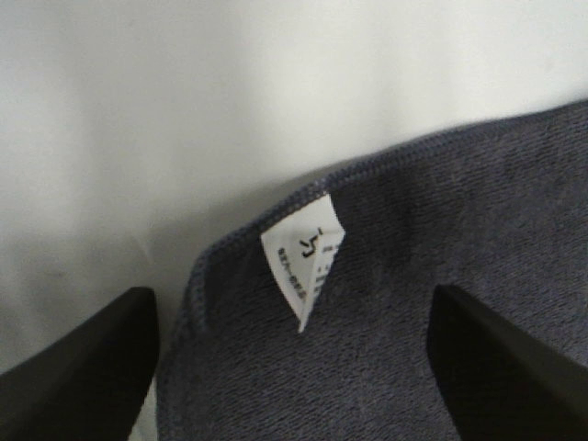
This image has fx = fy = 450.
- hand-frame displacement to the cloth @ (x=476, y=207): right 6.0 cm, up 1.8 cm, forward 3.5 cm
